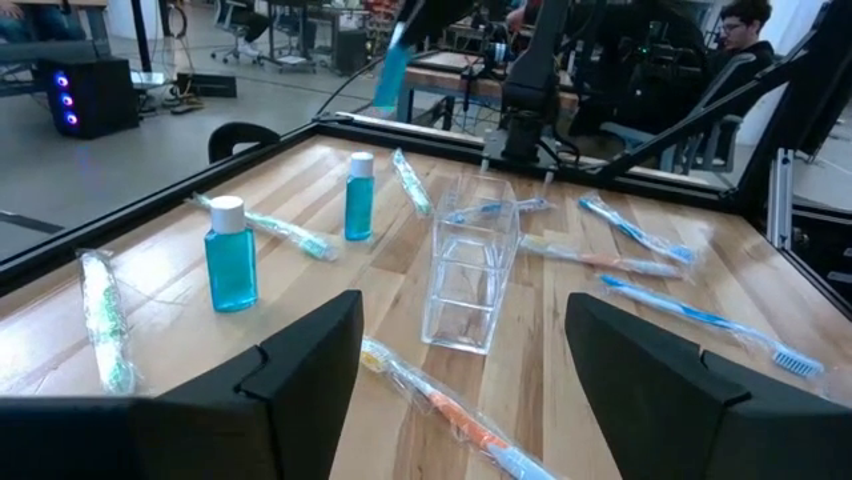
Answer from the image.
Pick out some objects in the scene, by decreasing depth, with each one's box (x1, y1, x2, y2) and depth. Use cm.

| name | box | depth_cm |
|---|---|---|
| wrapped toothbrush | [579, 192, 698, 265] | 63.6 |
| wrapped toothbrush | [449, 197, 555, 224] | 61.5 |
| wrapped toothbrush | [393, 148, 434, 219] | 56.5 |
| wrapped toothbrush | [519, 233, 683, 279] | 50.6 |
| blue liquid bottle | [345, 152, 374, 241] | 43.8 |
| wrapped toothbrush | [188, 193, 338, 261] | 42.6 |
| wrapped toothbrush | [600, 275, 825, 379] | 35.7 |
| blue liquid bottle | [205, 196, 258, 312] | 31.7 |
| wrapped toothbrush | [77, 251, 137, 395] | 31.0 |
| wrapped toothbrush | [361, 337, 556, 480] | 26.8 |

